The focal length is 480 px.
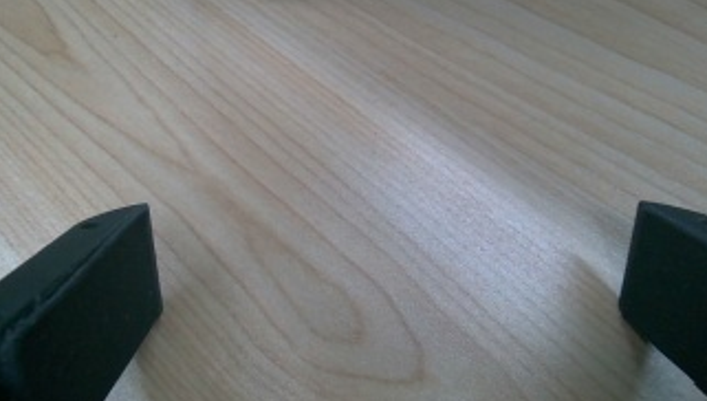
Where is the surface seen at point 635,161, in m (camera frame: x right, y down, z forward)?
(0.064, -0.009, 0.109)

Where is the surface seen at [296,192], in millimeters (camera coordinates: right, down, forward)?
(-12, -2, 103)

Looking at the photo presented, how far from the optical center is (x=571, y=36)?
12.5cm

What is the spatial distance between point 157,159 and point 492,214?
7.4cm

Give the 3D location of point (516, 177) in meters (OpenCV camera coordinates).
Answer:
(0.036, -0.005, 0.106)

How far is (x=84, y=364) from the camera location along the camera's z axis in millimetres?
61

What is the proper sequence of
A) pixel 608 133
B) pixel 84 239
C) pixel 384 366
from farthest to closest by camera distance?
pixel 608 133
pixel 384 366
pixel 84 239

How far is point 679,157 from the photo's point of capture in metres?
0.110

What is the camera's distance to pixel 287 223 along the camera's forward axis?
0.100 metres

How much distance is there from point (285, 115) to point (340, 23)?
3.2 centimetres

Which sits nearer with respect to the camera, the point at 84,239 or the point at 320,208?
the point at 84,239

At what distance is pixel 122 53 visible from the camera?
0.389 ft

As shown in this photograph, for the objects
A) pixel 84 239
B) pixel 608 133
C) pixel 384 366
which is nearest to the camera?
pixel 84 239

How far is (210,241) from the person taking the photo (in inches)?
3.86

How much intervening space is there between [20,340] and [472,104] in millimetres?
98

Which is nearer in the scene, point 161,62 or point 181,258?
point 181,258

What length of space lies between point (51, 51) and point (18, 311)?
0.304 feet

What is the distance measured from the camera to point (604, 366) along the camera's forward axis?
0.090 metres

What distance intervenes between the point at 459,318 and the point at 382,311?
0.049ft

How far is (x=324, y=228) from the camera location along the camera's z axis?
100 mm

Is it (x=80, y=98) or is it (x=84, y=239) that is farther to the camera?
(x=80, y=98)

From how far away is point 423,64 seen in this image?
0.119m

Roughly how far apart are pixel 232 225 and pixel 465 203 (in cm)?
5.0
